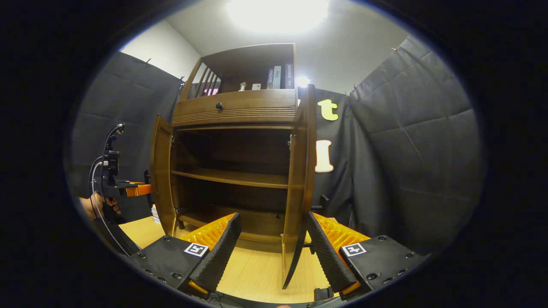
> Could you figure out which of the shoe cabinet at pixel (233, 111) and the spot at pixel (220, 150) is farther away?
The spot at pixel (220, 150).
> What's the distance from my viewpoint to the spot at pixel (316, 81), in millimetres? A rough figure will do. Say it as you would aloud.
One thousand three hundred thirty-eight millimetres.
> What is the distance between the shoe cabinet at pixel (233, 111) and the spot at pixel (243, 233), measured point to point, in millimetres? A rough figure will do. Say it as you would aloud.
Five hundred sixty millimetres.
